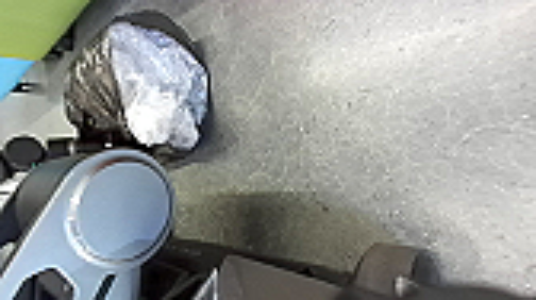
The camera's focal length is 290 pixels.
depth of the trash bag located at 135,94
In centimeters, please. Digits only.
49.3
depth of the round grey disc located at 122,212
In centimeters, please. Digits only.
30.5
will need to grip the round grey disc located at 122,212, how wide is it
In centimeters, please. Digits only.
9.1
